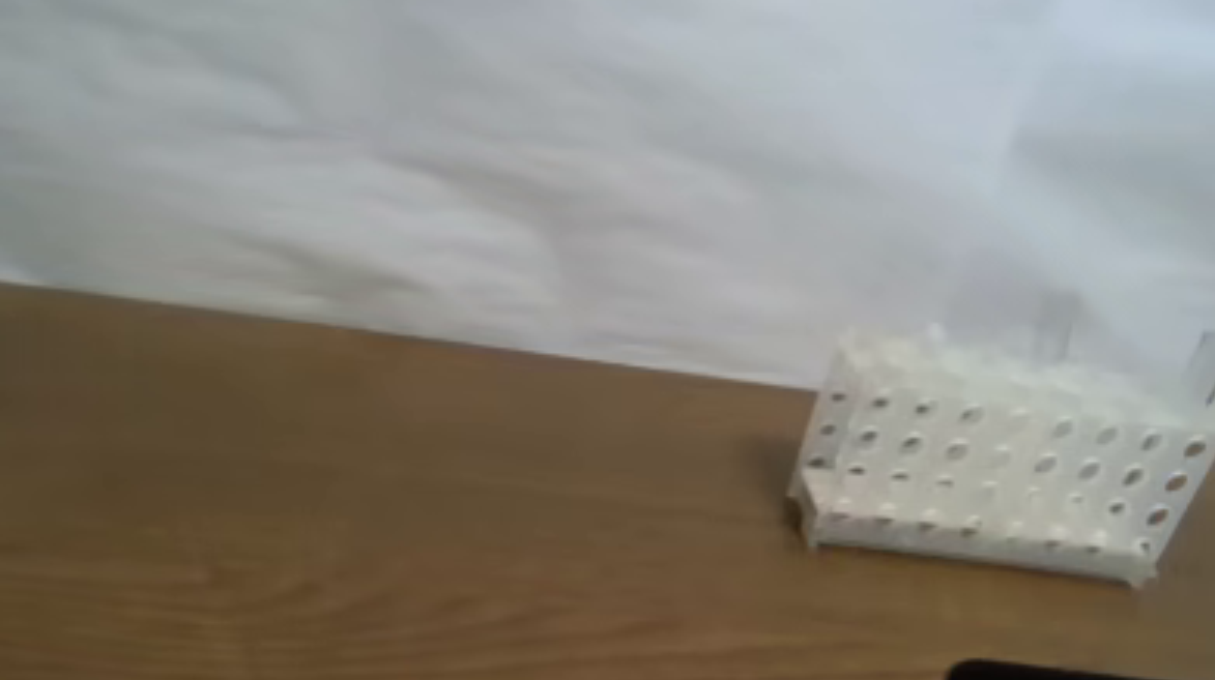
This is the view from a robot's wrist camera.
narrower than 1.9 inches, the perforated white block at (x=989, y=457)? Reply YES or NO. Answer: NO
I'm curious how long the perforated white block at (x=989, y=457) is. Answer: around 7.3 inches
